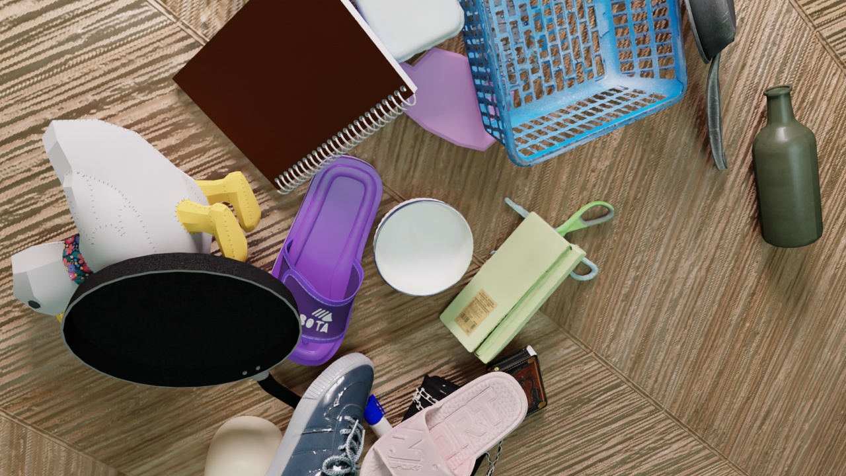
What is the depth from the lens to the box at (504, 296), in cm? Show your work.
Edge pixels: (557, 232), (461, 344)
Actual span across the view ≈ 19.0 cm
Apparent span = √((557 - 461)² + (344 - 232)²) = 148 px
Focal length ≈ 610 px
Depth = focal length · actual span / apparent span = 610 · 19.0 / 148 = 78.3 cm
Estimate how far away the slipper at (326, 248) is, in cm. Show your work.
Edge pixels: (355, 157), (290, 360)
Actual span across the view ≈ 24.6 cm
Apparent span = √((355 - 290)² + (360 - 157)²) = 213 px
Depth = focal length · actual span / apparent span = 610 · 24.6 / 213 = 70.5 cm
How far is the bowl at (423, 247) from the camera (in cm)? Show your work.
Edge pixels: (373, 247), (473, 247)
Actual span across the view ≈ 12.0 cm
Apparent span = 473 - 373 = 100 px
Depth = focal length · actual span / apparent span = 610 · 12.0 / 100 = 73.2 cm
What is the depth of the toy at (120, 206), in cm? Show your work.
Edge pixels: (10, 258), (247, 258)
Actual span across the view ≈ 24.4 cm
Apparent span = 247 - 10 = 237 px
Depth = focal length · actual span / apparent span = 610 · 24.4 / 237 = 62.8 cm
